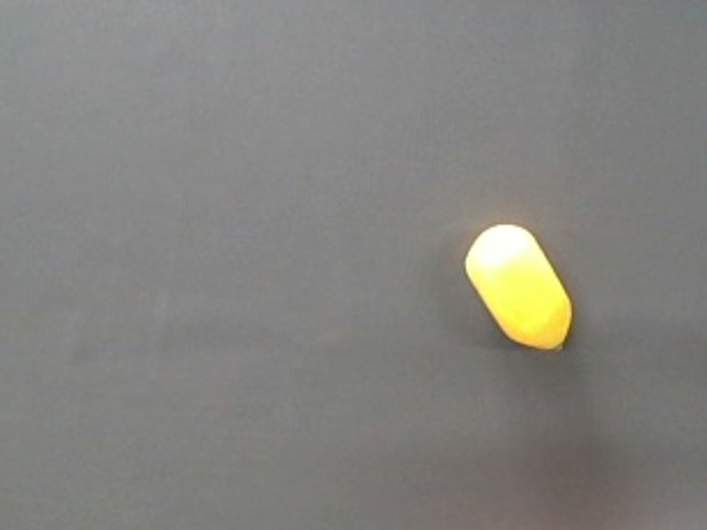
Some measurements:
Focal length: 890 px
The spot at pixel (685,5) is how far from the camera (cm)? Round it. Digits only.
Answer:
55
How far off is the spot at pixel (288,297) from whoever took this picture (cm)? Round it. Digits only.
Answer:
58
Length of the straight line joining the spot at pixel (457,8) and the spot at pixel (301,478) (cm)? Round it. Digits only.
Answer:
32
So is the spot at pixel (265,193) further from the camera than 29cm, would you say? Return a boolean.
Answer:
True
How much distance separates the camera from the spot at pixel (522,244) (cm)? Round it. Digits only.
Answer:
54
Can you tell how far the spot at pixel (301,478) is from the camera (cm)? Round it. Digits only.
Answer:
60
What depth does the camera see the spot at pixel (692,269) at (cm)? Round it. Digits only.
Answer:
57
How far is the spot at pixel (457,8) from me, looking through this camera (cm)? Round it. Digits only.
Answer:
55
